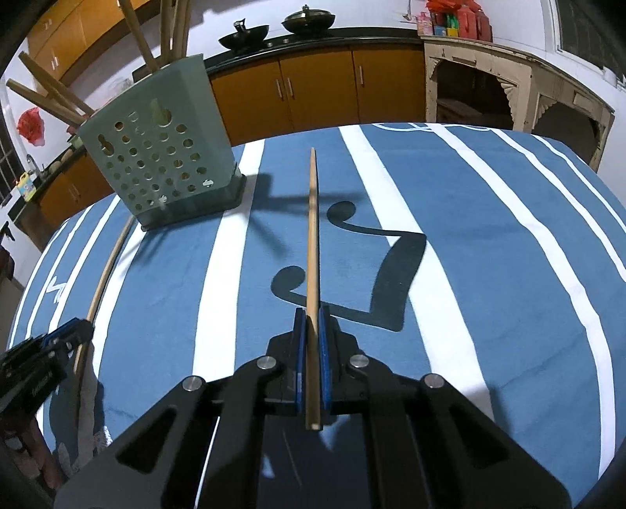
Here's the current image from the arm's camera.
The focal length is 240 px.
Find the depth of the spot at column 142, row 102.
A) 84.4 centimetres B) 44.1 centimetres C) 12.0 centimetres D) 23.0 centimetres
C
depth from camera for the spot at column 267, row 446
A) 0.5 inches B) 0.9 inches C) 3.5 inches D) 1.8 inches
C
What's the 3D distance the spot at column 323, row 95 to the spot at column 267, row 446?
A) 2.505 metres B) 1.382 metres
B
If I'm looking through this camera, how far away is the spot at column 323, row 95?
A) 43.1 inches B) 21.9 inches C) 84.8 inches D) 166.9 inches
A
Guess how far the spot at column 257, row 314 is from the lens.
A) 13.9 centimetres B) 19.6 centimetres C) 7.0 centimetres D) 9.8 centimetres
A
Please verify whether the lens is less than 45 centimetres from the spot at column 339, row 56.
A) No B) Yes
A
